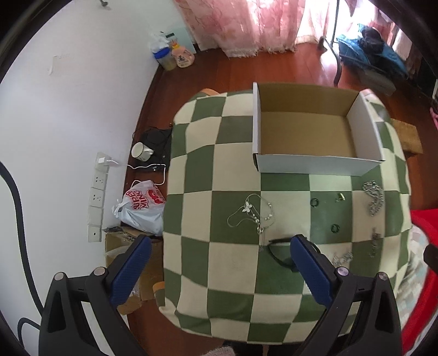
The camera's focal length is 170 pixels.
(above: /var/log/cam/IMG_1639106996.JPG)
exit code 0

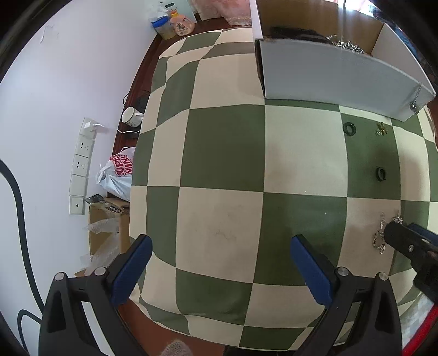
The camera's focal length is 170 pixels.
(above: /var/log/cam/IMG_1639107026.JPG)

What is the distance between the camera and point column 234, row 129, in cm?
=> Maybe 14.6 cm.
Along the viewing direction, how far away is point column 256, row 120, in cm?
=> That's 14.2 cm.
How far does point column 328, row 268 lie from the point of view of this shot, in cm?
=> It's roughly 6.3 cm from the lens.
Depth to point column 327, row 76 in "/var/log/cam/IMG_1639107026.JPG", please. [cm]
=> Point column 327, row 76 in "/var/log/cam/IMG_1639107026.JPG" sits about 9.0 cm away.
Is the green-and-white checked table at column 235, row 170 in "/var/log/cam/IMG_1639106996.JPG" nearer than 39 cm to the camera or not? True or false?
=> true
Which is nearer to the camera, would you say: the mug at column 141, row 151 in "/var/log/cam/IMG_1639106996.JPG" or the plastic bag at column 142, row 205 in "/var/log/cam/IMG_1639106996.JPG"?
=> The nearer one is the plastic bag.
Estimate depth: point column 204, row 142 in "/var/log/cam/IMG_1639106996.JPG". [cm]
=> Estimated at 29.5 cm.
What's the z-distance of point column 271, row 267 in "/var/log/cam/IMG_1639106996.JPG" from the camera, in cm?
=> Around 21.6 cm.
